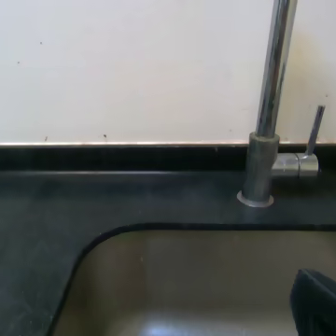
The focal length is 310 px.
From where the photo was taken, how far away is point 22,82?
1.572 feet

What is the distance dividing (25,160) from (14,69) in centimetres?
15.0

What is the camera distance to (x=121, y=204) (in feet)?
1.406

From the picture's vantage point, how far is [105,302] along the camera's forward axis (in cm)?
34.0

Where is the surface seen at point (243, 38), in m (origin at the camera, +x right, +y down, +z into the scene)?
(0.112, -0.194, 0.470)

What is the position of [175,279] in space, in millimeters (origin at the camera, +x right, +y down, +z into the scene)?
(8, 136, 373)

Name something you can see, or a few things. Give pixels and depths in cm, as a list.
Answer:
- faucet [270, 102]: 39.5 cm

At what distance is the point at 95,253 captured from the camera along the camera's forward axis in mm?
346

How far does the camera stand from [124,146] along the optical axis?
512 mm

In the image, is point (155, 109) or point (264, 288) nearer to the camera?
point (264, 288)

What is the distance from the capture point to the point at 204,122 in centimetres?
52.0

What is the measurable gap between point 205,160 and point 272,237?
0.180m

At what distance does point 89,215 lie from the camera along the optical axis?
40.1 centimetres

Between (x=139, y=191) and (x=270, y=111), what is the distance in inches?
8.31

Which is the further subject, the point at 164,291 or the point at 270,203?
the point at 270,203

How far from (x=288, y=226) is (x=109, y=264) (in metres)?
0.223

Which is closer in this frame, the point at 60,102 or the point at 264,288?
the point at 264,288

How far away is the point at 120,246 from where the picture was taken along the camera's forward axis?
369 mm
